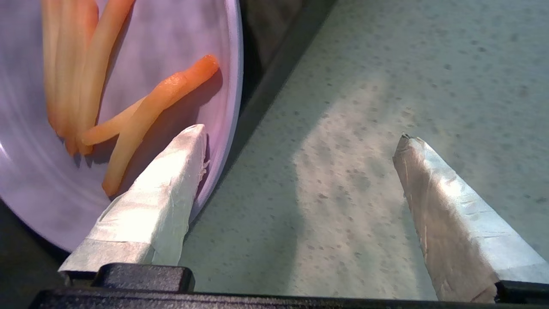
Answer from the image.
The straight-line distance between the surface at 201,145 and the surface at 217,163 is 0.010 metres.
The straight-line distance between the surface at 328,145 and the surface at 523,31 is 0.111 metres.
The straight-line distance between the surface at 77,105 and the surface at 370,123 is 0.176 metres.
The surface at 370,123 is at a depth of 0.169 metres.
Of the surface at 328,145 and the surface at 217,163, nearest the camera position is the surface at 217,163.
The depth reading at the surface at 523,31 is 0.130 metres.
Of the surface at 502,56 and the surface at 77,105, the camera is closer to the surface at 502,56.
